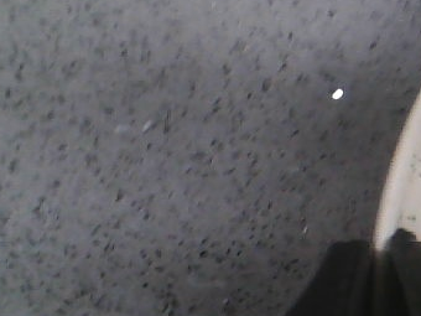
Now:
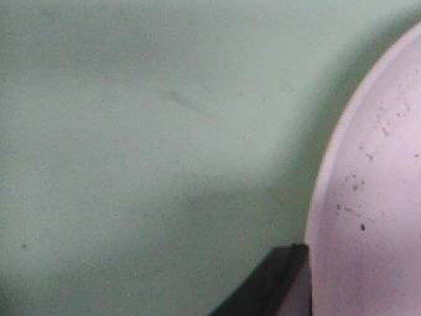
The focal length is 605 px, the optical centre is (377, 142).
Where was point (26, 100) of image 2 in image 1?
out of view
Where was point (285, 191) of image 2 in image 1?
out of view
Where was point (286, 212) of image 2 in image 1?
out of view
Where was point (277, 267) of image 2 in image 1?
on the gripper
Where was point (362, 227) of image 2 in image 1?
out of view
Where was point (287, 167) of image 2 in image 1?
out of view
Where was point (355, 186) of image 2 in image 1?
out of view
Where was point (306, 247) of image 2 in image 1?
on the gripper
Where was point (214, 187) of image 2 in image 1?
out of view
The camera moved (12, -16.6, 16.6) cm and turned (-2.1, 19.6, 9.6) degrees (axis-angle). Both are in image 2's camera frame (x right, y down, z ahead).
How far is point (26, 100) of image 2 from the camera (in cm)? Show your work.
Match in image 1: out of view, so can't triangulate
Depth ≈ 15.8 cm
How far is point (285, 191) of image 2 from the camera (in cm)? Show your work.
Match in image 1: out of view, so can't triangulate
Depth ≈ 18.3 cm
